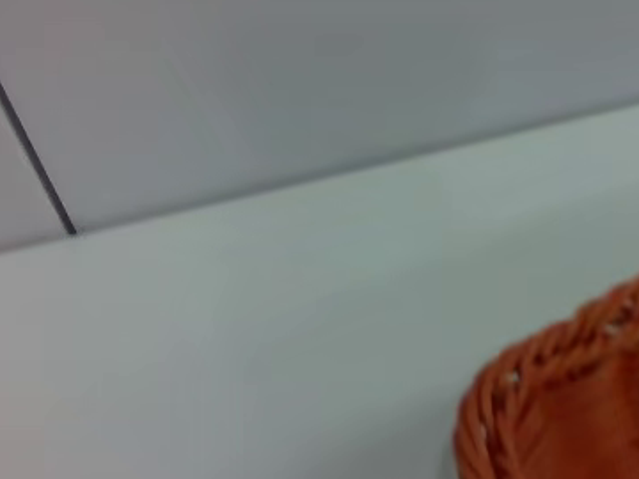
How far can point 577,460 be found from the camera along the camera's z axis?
0.305 m

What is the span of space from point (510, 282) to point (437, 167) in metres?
0.073

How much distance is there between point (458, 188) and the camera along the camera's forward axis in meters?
0.466

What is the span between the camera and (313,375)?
414 mm

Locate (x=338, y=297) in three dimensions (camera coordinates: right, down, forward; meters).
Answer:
(0.008, 0.023, 0.437)

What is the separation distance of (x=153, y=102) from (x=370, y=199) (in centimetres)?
10.2

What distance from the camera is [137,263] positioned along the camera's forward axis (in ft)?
1.534

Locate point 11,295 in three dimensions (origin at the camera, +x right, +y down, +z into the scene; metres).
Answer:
(-0.131, 0.024, 0.469)

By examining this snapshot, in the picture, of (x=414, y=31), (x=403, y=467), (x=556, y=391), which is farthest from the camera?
(x=414, y=31)

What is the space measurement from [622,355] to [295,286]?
181mm

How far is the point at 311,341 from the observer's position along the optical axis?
0.425 m

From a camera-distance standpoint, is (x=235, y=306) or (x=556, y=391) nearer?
(x=556, y=391)

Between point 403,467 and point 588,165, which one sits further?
point 588,165

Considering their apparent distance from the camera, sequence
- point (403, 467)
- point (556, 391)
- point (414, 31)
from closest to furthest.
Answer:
point (556, 391), point (403, 467), point (414, 31)

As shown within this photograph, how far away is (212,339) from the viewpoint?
0.434 meters

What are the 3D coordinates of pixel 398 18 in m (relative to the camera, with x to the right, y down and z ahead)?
(0.032, -0.089, 0.434)

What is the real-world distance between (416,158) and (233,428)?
0.153 metres

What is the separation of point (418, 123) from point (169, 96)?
112mm

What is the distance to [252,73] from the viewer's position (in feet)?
1.440

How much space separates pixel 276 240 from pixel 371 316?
0.061m

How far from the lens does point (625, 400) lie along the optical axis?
301 millimetres

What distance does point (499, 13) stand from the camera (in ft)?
1.448

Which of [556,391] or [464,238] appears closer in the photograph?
[556,391]
